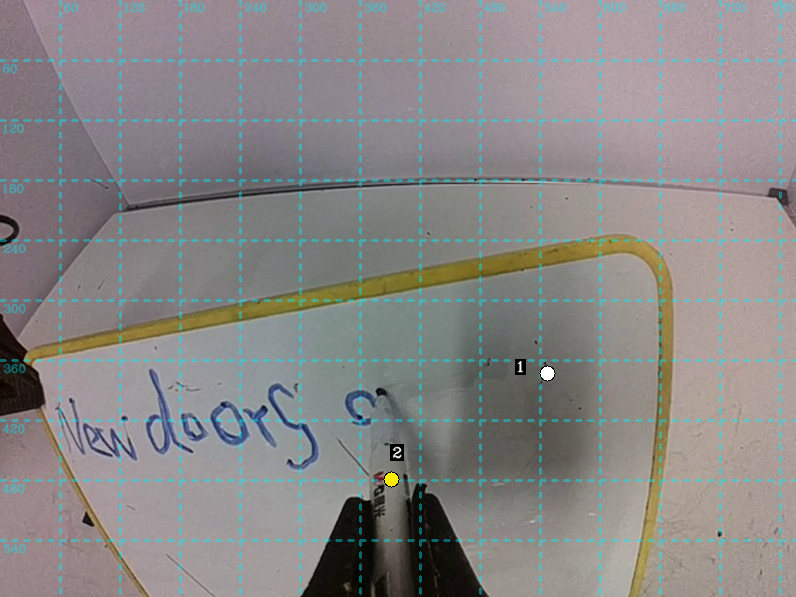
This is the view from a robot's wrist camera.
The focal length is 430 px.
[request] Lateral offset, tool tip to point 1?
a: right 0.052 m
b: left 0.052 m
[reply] a: right 0.052 m
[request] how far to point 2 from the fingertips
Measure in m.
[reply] 0.010 m
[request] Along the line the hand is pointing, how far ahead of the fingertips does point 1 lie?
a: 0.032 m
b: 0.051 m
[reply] b: 0.051 m
